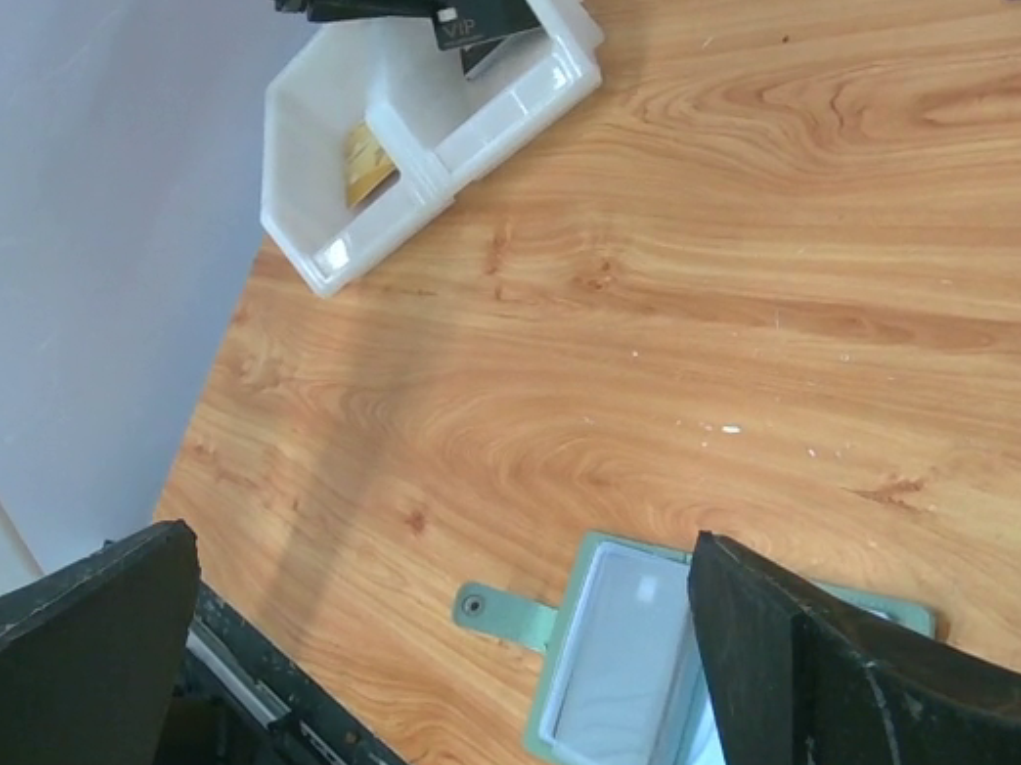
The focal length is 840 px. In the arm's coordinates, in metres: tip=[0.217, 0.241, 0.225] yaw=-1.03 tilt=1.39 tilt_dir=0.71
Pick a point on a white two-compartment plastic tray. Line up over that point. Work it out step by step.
White two-compartment plastic tray: at (403, 87)
Where the gripper would land: (883, 688)
Error right in the picture ≈ -0.184 m
Error up in the picture ≈ 0.375 m
Picture right, in the arm's axes = (cos(yaw), sin(yaw)) = (cos(-1.03), sin(-1.03)) = (0.515, -0.857)
Picture up, in the arm's axes = (-sin(yaw), cos(yaw)) = (0.857, 0.515)
Move = error right × picture right + error up × picture up = -0.184 × (0.515, -0.857) + 0.375 × (0.857, 0.515) = (0.227, 0.351) m
Goal = tip + move = (0.217, 0.241) + (0.227, 0.351) = (0.444, 0.592) m
Distance to move = √(0.227² + 0.351²) = 0.418 m
Lined up already (within 0.02 m)? 0.418 ≥ 0.02, so no
